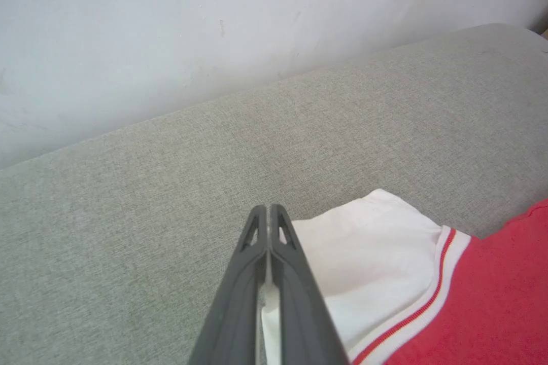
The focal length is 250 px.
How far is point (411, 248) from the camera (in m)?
0.163
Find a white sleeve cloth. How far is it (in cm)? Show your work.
Pixel: (368, 242)
Edge pixels: (355, 200), (402, 310)
Span in the image = √((402 - 355)² + (310 - 200)²) = 120 px
Real span ≈ 7.4 cm
Distance = focal length · real span / span in the image = 250 · 7.4 / 120 = 15.4 cm
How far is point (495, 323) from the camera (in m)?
0.147
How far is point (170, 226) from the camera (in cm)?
17.0
